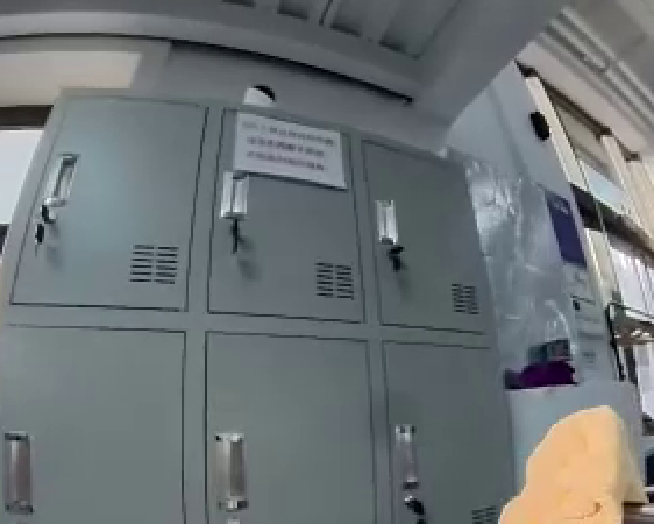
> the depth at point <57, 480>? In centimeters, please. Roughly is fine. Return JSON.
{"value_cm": 32}
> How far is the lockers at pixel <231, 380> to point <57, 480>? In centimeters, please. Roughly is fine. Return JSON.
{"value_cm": 28}
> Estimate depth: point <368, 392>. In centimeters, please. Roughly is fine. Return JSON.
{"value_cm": 53}
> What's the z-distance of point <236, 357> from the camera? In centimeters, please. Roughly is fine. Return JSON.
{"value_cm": 48}
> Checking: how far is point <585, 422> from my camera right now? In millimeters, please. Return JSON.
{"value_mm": 140}
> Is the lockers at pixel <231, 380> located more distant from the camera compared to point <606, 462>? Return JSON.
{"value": true}
